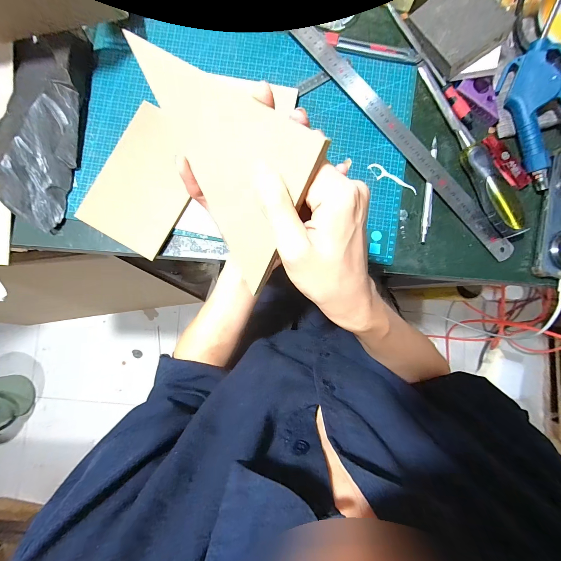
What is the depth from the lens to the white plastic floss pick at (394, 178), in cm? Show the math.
Edge pixels: (368, 164), (415, 195)
Physical size across the view: about 7.3 cm
Apparent size = sqrt((415 - 368)^2 + (195 - 164)^2) = 56 px
Focal length: about 260 px
Distance = focal length * physical size / apparent size = 260 * 7.3 / 56 = 33.9 cm
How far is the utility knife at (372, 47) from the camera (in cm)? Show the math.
Edge pixels: (325, 39), (421, 60)
Physical size across the view: about 13.3 cm
Apparent size = sqrt((421 - 325)^2 + (60 - 39)^2) = 98 px
Distance = focal length * physical size / apparent size = 260 * 13.3 / 98 = 35.3 cm
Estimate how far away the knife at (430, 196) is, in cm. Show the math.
Edge pixels: (434, 136), (423, 244)
Physical size across the view: about 14.3 cm
Apparent size = sqrt((434 - 423)^2 + (244 - 136)^2) = 109 px
Distance = focal length * physical size / apparent size = 260 * 14.3 / 109 = 34.1 cm
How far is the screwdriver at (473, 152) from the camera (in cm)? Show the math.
Edge pixels: (421, 62), (520, 235)
Physical size across the view: about 25.4 cm
Apparent size = sqrt((520 - 421)^2 + (235 - 62)^2) = 199 px
Distance = focal length * physical size / apparent size = 260 * 25.4 / 199 = 33.2 cm
